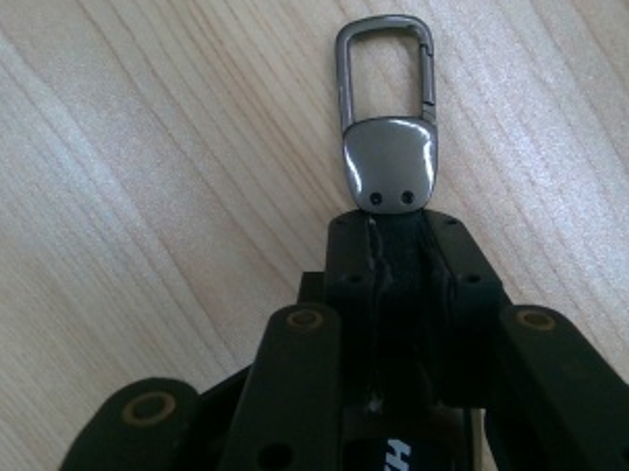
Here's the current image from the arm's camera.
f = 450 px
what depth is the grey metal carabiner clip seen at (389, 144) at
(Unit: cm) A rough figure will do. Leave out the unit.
8
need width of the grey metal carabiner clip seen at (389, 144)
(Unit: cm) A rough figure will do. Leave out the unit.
2
